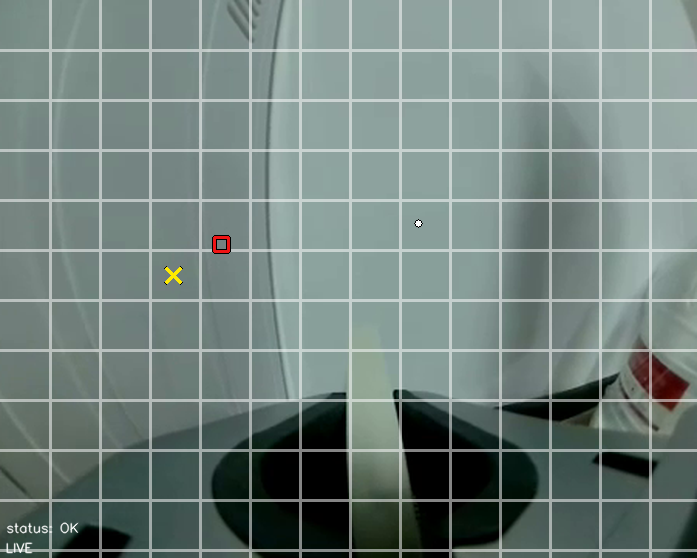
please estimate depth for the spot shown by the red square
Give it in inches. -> It's roughly 8.7 inches from the lens.
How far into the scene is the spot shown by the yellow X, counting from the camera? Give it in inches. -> 8.9 inches from the camera.
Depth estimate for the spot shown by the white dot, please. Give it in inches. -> Depth: 8.8 inches.
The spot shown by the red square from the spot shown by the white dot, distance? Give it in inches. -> Somewhere around 7.8 inches.
